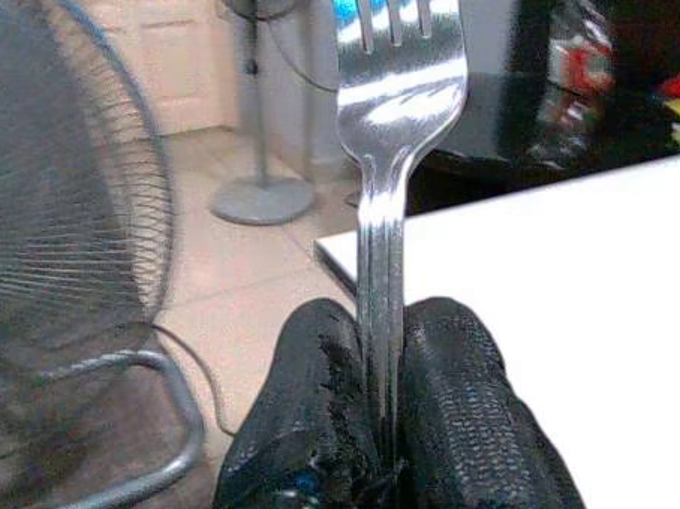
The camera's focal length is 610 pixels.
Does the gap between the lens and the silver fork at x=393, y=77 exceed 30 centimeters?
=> No
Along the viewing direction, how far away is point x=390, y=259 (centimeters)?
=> Looks like 9.6 centimeters.
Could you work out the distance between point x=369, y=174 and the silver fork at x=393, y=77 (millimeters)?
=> Best guess: 23 millimeters.
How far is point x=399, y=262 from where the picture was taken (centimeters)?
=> Estimated at 9.6 centimeters.
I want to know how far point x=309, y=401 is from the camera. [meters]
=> Around 0.066 meters.
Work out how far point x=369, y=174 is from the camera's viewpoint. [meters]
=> About 0.109 meters.
